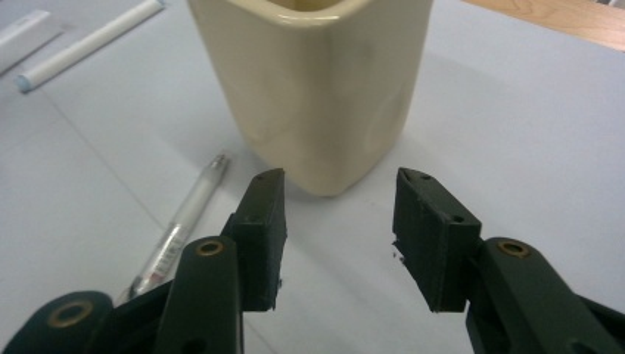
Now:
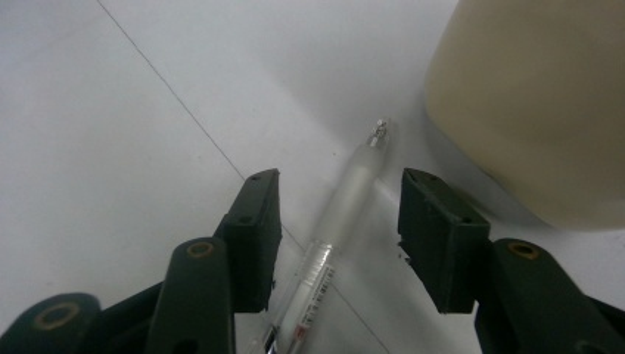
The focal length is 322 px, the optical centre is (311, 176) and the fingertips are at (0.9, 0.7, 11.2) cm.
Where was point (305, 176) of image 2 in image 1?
[175, 193]
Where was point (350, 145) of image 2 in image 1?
[200, 169]
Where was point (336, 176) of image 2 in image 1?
[191, 189]
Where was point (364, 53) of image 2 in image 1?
[218, 116]
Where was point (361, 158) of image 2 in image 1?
[205, 175]
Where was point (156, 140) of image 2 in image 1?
[86, 185]
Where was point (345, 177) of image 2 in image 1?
[196, 188]
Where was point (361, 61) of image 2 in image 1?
[216, 120]
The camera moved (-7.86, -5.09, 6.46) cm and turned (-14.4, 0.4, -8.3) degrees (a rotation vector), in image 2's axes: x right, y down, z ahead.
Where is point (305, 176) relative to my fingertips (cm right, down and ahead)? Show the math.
In image 1: (175, 193)
Lens distortion: small
Without the rotation = (175, 193) rotated by (14.4, -0.4, 8.3) degrees = (174, 91)
Disparity in x = 174 - 305 = -131 px
Pixels from centre = 174 - 311 = -137 px
Depth = (focal length * move right - pixels from centre * move ahead) / disparity = (322 * (-7.86) - (-137) * 6.46) / (-131) = (-2530.92 - (-885.02)) / (-131) = -1645.9 / (-131) = 12.6 cm
Right of the camera = (x - centre x) * depth / focal length = (305 - 311) * 12.6 / 322 = -0.2 cm
Down from the camera = (y - centre y) * depth / focal length = (176 - 176) * 12.6 / 322 = 0.0 cm
From the fingertips = (right, down, depth) - fingertips = (-0.2, 0.0, 12.6) - (0.9, 0.7, 11.2) = (-1.1, -0.7, 1.4) cm
Would the fingertips close on that exact spot? maybe
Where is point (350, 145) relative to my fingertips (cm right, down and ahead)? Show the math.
In image 1: (200, 169)
Lens distortion: small
Without the rotation = (200, 169) rotated by (14.4, -0.4, 8.3) degrees = (201, 69)
Disparity in x = 201 - 350 = -149 px
Pixels from centre = 201 - 311 = -110 px
Depth = (focal length * move right - pixels from centre * move ahead) / disparity = (322 * (-7.86) - (-110) * 6.46) / (-149) = (-2530.92 - (-710.6)) / (-149) = -1820.32 / (-149) = 12.2 cm
Right of the camera = (x - centre x) * depth / focal length = (350 - 311) * 12.2 / 322 = 1.5 cm
Down from the camera = (y - centre y) * depth / focal length = (145 - 176) * 12.2 / 322 = -1.2 cm
From the fingertips = (right, down, depth) - fingertips = (1.5, -1.2, 12.2) - (0.9, 0.7, 11.2) = (0.6, -1.9, 1.0) cm
Would the fingertips close on that exact spot? maybe
